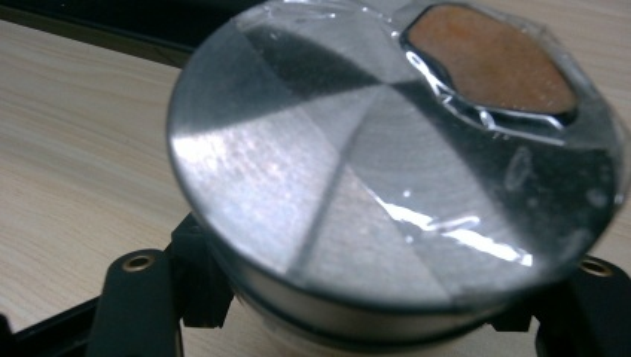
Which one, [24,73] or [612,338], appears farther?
[24,73]

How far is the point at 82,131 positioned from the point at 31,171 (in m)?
0.04

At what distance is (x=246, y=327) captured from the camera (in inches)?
6.02

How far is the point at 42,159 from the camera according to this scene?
0.21 meters

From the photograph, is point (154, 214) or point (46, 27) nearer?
point (154, 214)

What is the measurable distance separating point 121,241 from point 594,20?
0.44 meters

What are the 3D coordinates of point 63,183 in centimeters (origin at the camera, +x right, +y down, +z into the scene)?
(-15.5, 0.3, 19.8)

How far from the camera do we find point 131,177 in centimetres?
20.1

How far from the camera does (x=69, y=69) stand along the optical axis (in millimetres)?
264

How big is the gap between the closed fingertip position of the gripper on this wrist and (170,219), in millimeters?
118

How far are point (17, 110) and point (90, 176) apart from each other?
96 mm

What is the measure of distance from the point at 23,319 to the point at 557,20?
0.46 metres

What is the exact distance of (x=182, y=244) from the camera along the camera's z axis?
0.08 meters

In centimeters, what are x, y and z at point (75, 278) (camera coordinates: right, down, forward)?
(-12.3, 5.1, 16.5)

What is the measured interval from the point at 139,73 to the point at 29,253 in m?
0.15

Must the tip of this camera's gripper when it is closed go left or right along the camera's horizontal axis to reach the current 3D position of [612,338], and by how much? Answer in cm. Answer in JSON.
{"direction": "right", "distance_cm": 4.2}

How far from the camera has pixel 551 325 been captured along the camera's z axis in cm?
7.1

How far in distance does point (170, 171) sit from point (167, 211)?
2.9 centimetres

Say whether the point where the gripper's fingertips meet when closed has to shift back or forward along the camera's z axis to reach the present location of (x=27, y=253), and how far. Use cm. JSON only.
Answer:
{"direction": "forward", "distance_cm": 6.0}

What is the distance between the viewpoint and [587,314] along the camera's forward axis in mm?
60

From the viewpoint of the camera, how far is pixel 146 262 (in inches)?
3.04

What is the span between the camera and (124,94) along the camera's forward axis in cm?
24.6

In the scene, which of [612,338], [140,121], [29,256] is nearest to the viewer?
[612,338]

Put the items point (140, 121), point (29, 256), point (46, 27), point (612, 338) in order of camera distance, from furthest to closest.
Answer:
1. point (46, 27)
2. point (140, 121)
3. point (29, 256)
4. point (612, 338)

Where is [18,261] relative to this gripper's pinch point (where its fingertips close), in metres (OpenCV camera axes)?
(-0.165, 0.035, 0.057)

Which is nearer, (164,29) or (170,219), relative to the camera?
(170,219)

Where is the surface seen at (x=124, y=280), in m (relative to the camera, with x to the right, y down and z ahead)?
(-0.041, 0.022, 0.070)
